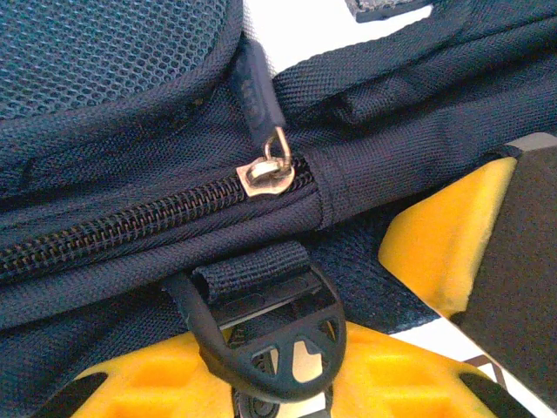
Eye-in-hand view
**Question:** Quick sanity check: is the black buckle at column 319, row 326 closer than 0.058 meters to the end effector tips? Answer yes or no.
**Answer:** Yes.

